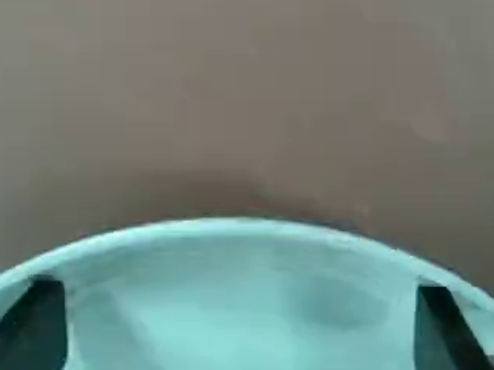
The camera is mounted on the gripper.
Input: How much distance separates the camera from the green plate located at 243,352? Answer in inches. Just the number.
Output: 6.1
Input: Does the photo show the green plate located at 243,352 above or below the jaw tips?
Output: below
